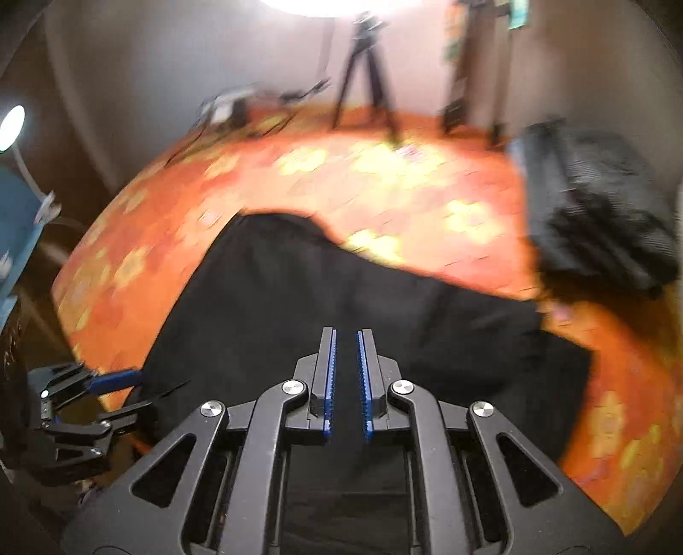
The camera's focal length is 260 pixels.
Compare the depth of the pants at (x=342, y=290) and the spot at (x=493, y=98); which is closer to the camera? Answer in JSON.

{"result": "pants at (x=342, y=290)"}

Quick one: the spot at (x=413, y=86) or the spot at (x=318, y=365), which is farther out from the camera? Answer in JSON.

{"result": "spot at (x=413, y=86)"}

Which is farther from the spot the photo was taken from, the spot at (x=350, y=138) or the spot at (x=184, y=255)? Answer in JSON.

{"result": "spot at (x=350, y=138)"}

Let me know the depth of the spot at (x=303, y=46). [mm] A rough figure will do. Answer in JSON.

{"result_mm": 380}

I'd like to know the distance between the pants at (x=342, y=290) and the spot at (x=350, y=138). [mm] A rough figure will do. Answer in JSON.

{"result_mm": 290}

